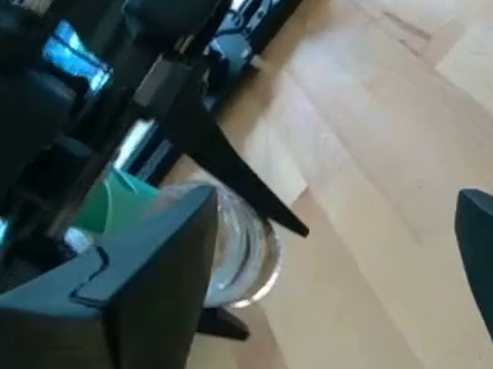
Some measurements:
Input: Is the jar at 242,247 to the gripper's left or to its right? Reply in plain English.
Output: From what I can see, left.
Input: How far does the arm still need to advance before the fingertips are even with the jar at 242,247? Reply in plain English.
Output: It's 4.3 cm.
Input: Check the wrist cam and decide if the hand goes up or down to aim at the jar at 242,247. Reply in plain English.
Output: Head down to aim at the jar at 242,247.
